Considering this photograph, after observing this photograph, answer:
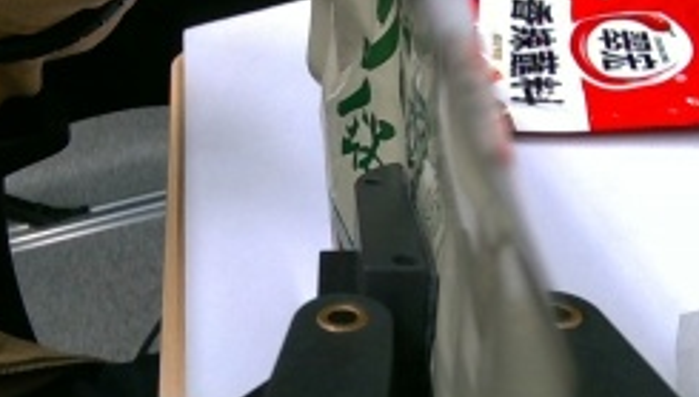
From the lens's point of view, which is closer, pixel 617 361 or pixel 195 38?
pixel 617 361

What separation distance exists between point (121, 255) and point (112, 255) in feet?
0.062

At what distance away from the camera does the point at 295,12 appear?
456mm

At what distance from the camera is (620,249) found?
250 mm

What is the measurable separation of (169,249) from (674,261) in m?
0.229

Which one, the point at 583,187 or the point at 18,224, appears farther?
the point at 18,224

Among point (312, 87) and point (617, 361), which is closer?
point (617, 361)

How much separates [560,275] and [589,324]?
0.185 meters

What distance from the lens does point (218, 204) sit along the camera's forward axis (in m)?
0.314

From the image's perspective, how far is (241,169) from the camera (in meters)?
0.331

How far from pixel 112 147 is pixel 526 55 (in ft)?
4.625

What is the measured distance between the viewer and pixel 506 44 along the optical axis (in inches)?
14.35

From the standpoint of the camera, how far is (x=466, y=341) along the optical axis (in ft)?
0.249

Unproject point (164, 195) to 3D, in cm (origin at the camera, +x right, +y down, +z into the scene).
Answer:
(-41.4, -0.7, 139.4)

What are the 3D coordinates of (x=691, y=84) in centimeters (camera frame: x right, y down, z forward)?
(17.2, -5.8, 30.7)

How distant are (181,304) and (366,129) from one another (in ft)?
0.601

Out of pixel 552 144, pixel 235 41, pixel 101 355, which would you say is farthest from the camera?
pixel 101 355

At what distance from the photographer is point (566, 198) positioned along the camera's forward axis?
0.276 m

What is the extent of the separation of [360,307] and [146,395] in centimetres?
31.4

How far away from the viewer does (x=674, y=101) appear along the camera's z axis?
0.985 feet

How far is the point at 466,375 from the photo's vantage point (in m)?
0.075

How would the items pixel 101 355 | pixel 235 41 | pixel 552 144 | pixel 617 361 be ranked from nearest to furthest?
pixel 617 361 → pixel 552 144 → pixel 235 41 → pixel 101 355

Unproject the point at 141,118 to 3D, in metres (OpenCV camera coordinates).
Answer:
(-0.556, -0.214, 1.654)
